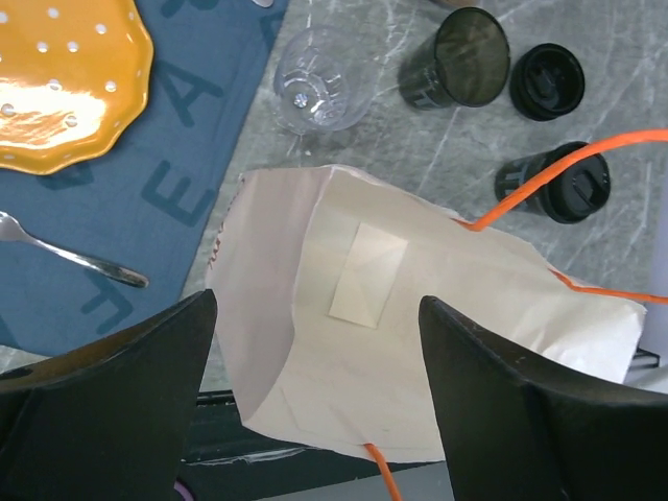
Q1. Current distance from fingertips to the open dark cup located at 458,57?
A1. 40 cm.

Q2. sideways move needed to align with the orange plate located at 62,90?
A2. Left: 22 cm.

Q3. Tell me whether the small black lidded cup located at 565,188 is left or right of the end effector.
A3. Right.

